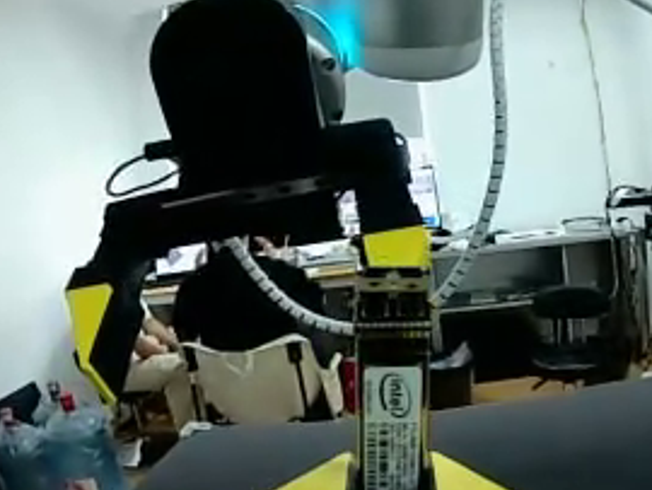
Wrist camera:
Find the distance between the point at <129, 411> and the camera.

That's 2.35 meters.

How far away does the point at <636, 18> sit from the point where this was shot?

I'd estimate 2.53 meters.

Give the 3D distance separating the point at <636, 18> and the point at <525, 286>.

approx 1.87 meters

